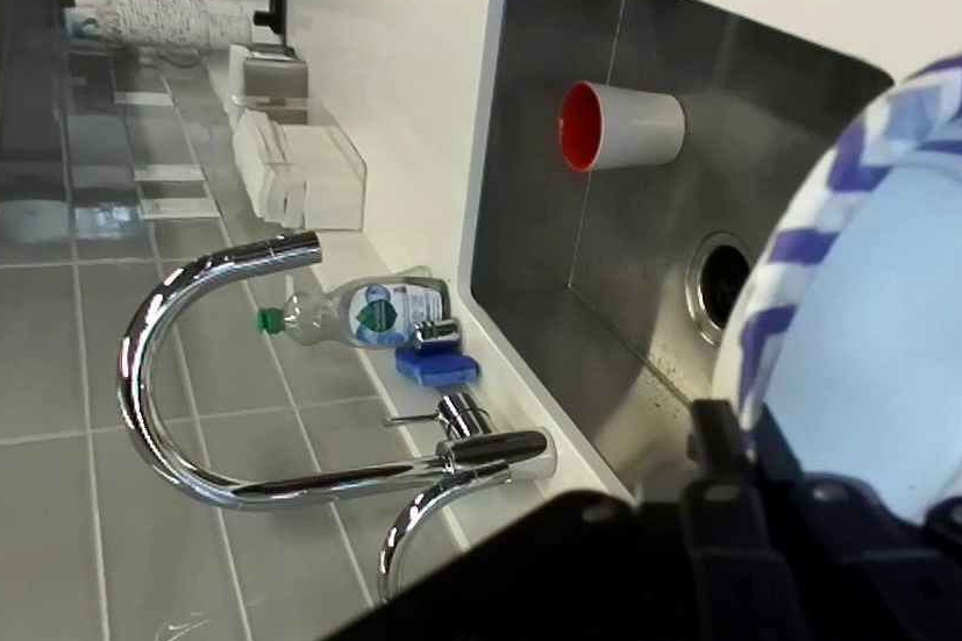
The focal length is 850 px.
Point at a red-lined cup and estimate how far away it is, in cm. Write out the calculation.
Position in the image: (622, 125)
Opposite edges: (558, 126), (684, 126)
Apparent size = 684 - 558 = 126 px
Actual size ~ 13.4 cm
Depth = focal length * actual size / apparent size = 850 * 13.4 / 126 = 90.4 cm
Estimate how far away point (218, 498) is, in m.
0.722
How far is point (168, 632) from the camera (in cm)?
69.8
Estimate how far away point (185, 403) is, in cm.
93.4
